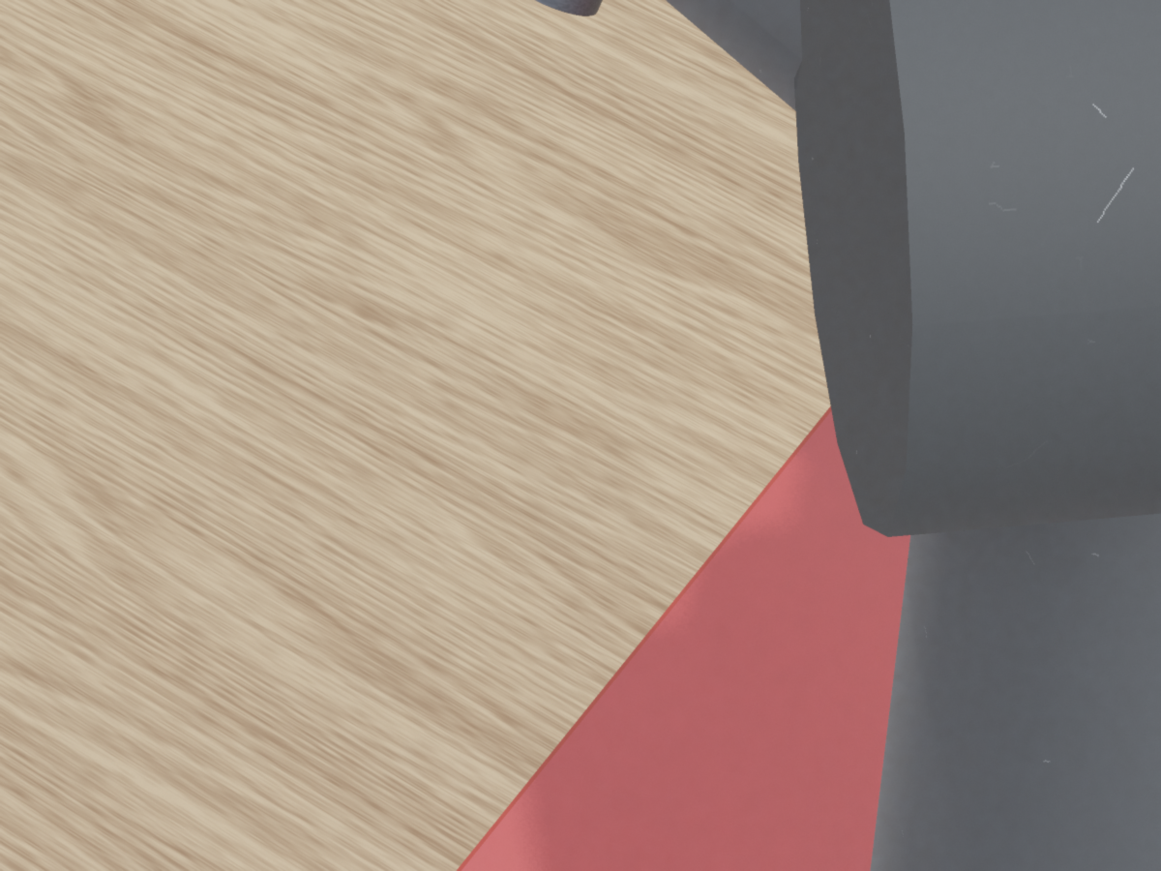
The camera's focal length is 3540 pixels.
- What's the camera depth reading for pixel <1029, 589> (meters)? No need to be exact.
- 0.5 meters
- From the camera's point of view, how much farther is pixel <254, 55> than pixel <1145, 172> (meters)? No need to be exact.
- 1.7 meters
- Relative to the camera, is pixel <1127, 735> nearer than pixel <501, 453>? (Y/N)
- Y
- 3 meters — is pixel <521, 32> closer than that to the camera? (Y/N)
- Y
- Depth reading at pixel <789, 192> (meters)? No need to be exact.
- 2.0 meters
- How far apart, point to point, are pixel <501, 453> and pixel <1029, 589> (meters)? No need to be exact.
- 1.4 meters
